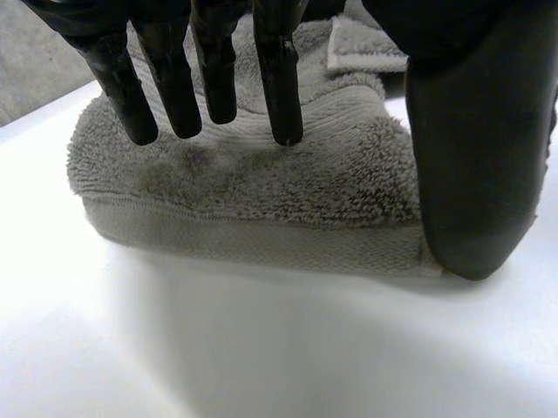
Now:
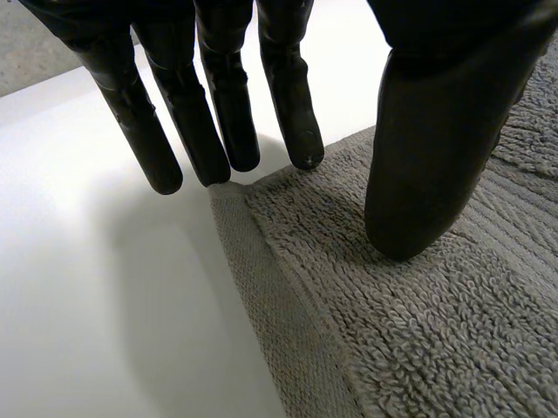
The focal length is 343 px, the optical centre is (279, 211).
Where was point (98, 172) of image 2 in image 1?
out of view
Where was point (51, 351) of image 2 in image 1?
out of view
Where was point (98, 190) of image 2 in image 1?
out of view
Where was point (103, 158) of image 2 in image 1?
out of view
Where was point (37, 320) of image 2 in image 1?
out of view
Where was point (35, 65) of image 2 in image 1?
out of view
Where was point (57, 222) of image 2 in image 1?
out of view
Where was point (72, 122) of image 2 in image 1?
out of view
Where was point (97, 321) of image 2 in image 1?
out of view
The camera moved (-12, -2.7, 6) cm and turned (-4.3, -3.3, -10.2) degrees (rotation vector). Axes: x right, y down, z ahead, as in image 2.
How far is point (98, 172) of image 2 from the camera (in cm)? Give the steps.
In image 1: out of view, so can't triangulate
Depth by eye ≈ 26.3 cm
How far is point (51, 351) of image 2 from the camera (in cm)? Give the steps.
In image 1: out of view, so can't triangulate
Depth by eye ≈ 16.8 cm
